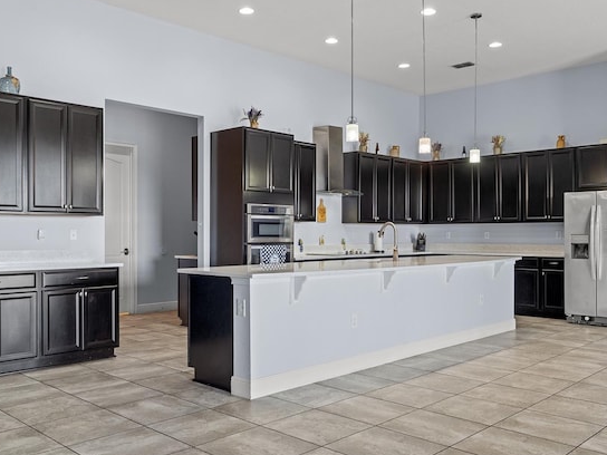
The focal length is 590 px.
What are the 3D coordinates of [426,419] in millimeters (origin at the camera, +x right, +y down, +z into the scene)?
(776, 1213, 3752)

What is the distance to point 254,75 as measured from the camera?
7.64m

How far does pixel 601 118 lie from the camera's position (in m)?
8.40

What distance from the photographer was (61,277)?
5.19m

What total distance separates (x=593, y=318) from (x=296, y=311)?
16.9 ft

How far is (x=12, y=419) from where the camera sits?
3.70 meters

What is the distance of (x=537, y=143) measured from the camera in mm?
9050

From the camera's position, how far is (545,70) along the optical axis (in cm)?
882

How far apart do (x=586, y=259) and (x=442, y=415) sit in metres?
4.93

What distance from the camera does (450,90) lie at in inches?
397

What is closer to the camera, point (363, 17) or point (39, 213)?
point (39, 213)

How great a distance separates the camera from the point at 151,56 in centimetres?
650

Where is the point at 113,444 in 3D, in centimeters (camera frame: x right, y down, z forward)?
(-106, 121, 326)

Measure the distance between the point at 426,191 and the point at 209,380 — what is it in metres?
6.31

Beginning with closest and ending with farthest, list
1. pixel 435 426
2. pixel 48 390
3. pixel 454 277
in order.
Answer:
1. pixel 435 426
2. pixel 48 390
3. pixel 454 277

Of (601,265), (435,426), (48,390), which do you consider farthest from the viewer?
(601,265)

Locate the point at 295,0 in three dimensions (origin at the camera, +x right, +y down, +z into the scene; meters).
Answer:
(-0.09, -2.30, 5.98)

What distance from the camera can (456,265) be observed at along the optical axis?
241 inches

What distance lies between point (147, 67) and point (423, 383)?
14.4 ft

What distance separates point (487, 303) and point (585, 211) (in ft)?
6.96

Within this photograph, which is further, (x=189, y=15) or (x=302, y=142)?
(x=302, y=142)

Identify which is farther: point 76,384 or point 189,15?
point 189,15

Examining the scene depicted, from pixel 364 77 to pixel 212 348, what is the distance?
5.87 metres
